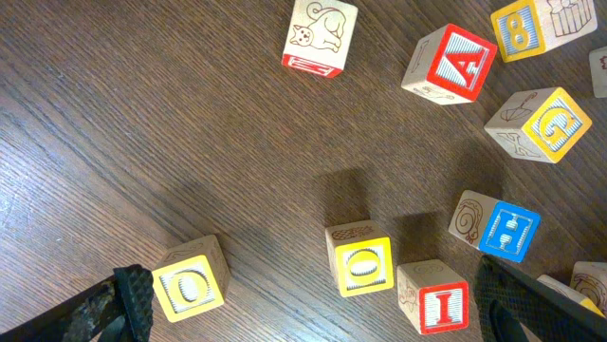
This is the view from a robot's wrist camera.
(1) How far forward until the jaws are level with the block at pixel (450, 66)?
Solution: About 9.5 cm along the axis.
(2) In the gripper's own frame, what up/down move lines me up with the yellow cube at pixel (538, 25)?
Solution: Move the gripper 7.1 cm up.
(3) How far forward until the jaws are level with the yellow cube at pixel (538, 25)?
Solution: About 10.9 cm along the axis.
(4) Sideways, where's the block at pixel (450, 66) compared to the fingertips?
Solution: Maybe 7.6 cm right.
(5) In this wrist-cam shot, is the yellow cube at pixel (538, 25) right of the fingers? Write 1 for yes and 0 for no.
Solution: 1
